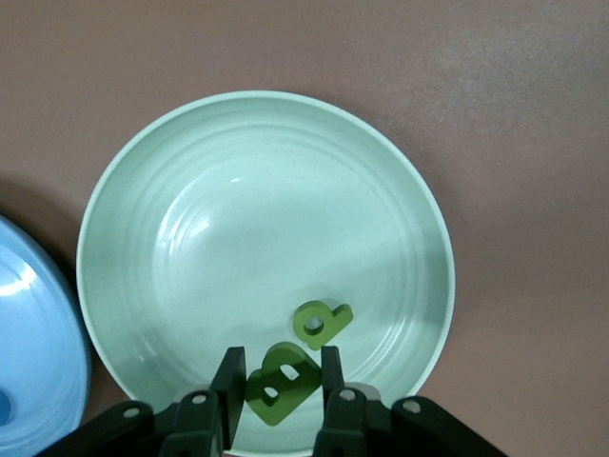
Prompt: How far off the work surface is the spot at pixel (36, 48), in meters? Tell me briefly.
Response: Its height is 0.000 metres.

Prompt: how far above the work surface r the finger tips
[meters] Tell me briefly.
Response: I'd estimate 0.059 metres.

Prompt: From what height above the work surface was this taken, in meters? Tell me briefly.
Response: The camera is at 0.209 metres.

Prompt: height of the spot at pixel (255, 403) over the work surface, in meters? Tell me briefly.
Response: It's 0.080 metres up.

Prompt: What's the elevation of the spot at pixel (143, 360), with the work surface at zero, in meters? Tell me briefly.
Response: It's 0.018 metres up.

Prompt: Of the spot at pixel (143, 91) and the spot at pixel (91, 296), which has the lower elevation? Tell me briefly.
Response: It's the spot at pixel (143, 91).

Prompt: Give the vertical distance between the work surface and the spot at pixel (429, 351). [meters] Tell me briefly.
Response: Its height is 0.026 metres.

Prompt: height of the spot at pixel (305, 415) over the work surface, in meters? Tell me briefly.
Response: Its height is 0.015 metres.

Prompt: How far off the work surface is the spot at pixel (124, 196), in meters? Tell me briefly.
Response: Its height is 0.018 metres.

